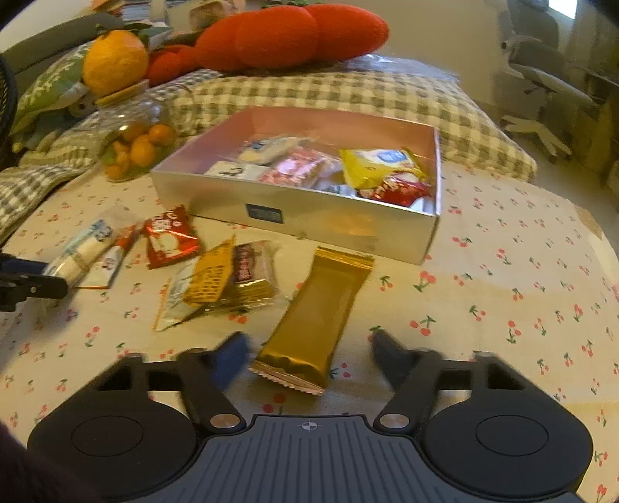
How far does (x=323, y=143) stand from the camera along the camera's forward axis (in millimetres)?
348

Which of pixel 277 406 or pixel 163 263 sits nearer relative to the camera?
pixel 277 406

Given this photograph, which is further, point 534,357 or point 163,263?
point 163,263

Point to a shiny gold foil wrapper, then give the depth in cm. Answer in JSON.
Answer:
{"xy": [315, 309], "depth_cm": 16.8}

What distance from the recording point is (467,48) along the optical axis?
1346 mm

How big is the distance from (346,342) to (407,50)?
7.244 feet

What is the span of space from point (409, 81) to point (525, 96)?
1.95 m

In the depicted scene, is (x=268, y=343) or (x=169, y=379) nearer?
(x=169, y=379)

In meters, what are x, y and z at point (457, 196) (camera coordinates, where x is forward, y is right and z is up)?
(0.268, 0.154, 0.074)

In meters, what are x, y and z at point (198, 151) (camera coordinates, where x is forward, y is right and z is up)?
(0.287, -0.125, 0.129)

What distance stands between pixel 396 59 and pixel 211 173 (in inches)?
25.00

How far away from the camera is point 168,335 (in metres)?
0.17

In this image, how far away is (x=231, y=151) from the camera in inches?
13.58

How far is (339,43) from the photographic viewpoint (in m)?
0.35

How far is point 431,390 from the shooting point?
68mm

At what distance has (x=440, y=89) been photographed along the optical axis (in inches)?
13.92

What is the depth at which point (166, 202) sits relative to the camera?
0.26 metres

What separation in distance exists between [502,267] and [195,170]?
0.32 metres
